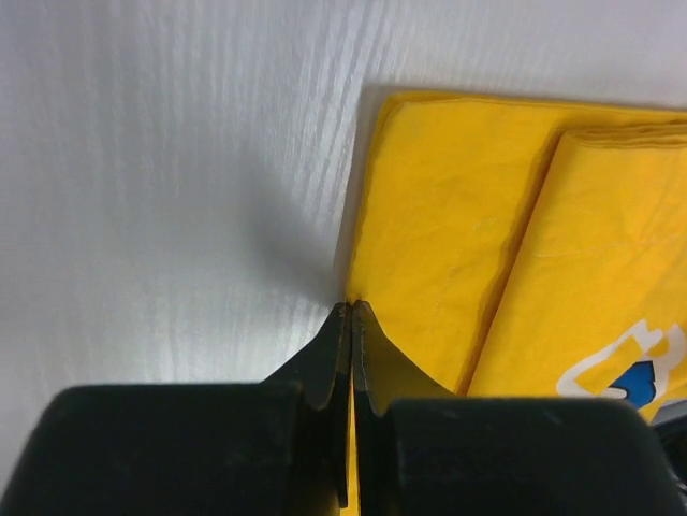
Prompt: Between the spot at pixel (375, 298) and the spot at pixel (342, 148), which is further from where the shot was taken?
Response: the spot at pixel (375, 298)

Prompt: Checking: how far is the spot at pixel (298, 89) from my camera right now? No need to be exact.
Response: 4 in

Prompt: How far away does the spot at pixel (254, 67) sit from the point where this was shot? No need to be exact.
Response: 4 in

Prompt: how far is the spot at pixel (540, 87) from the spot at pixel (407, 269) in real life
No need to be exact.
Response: 3 in

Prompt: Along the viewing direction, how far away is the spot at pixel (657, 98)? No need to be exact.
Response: 6 in

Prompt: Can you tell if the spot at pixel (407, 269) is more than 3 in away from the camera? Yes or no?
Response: yes

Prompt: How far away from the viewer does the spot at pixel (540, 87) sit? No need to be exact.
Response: 5 in

